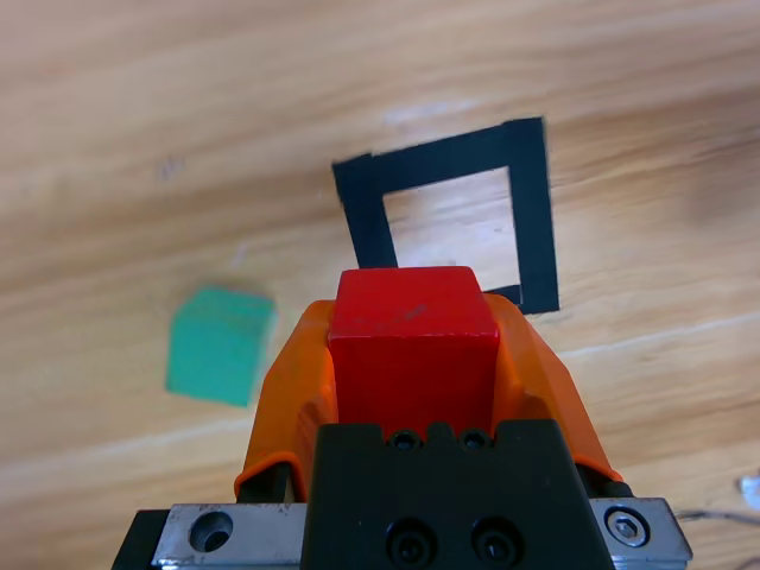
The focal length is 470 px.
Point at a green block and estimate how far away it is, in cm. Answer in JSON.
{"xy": [220, 327], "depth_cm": 21.1}
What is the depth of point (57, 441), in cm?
27.7
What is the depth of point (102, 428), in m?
0.275
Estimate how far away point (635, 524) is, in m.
0.074
